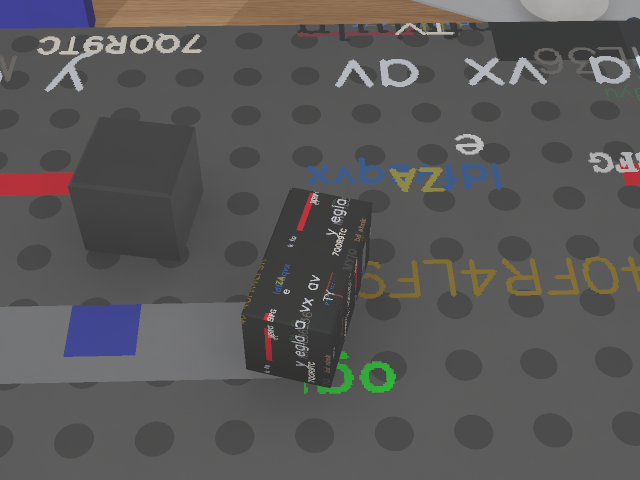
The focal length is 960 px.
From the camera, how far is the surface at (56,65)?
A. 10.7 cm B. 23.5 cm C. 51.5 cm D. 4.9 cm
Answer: C. 51.5 cm
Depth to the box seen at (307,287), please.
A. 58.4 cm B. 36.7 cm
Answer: B. 36.7 cm
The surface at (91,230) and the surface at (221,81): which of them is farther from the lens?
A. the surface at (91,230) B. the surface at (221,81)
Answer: B. the surface at (221,81)
